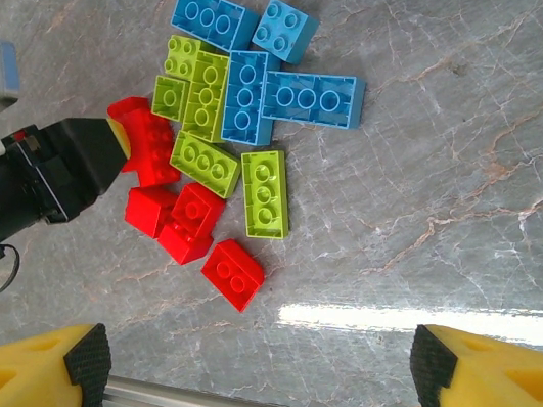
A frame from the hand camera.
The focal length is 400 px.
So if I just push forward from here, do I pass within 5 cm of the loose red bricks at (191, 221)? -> No
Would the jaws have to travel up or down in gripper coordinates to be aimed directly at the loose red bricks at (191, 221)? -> Down
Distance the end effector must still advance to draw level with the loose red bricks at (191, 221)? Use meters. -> 0.215 m
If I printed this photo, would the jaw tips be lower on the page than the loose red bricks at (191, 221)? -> Yes
